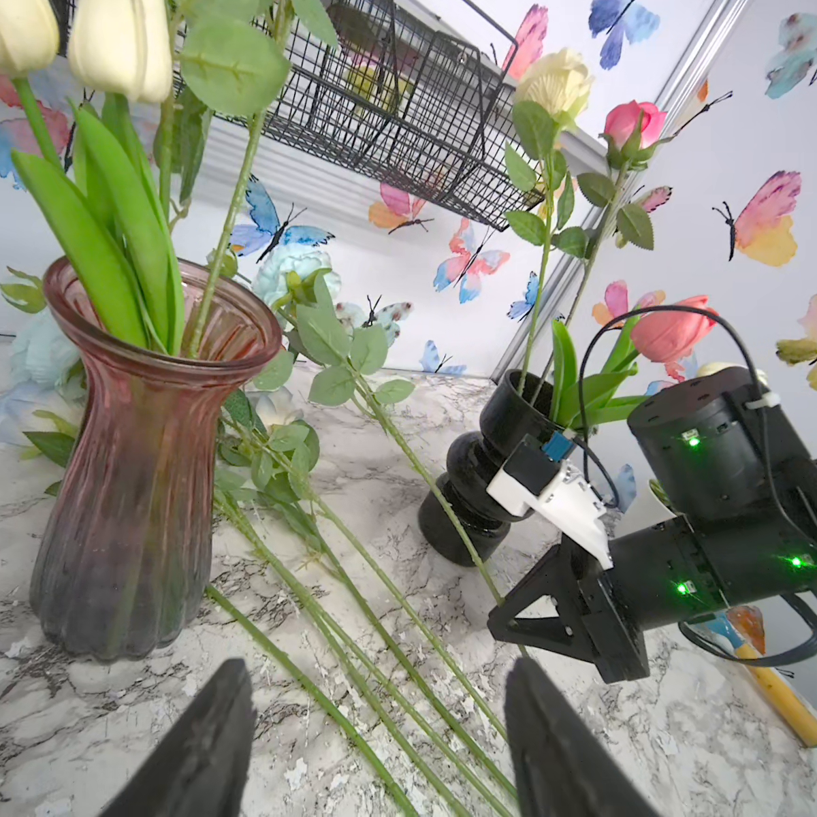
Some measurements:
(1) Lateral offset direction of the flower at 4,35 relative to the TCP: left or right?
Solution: Left
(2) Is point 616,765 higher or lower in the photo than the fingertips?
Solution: Lower
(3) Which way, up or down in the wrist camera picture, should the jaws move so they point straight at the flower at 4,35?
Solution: Up
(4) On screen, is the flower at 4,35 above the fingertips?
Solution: Yes
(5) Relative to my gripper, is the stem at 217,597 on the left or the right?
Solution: Left
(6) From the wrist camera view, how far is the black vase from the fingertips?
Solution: 37.1 centimeters
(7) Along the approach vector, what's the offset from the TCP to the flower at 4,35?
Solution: 11.7 centimeters
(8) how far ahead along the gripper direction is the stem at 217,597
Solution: 18.2 centimeters
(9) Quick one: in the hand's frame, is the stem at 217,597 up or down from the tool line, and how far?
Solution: Down 17.5 centimeters
